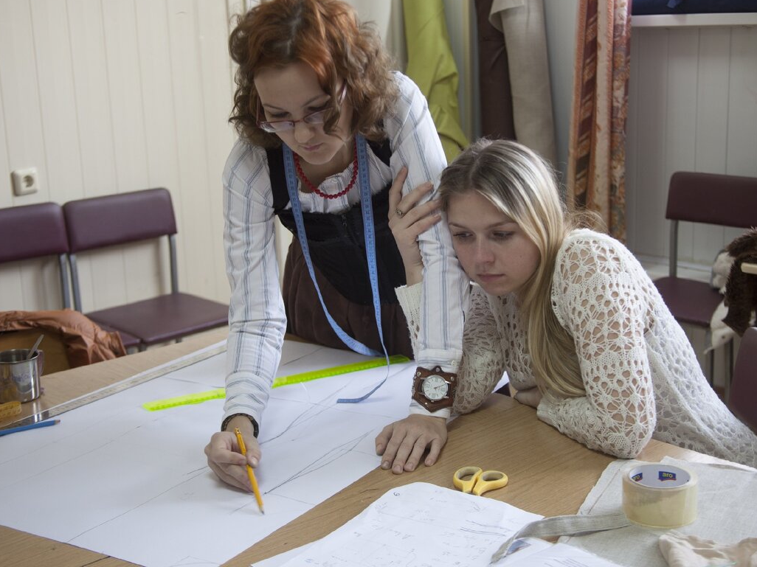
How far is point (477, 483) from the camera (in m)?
1.348
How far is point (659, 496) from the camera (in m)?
1.177
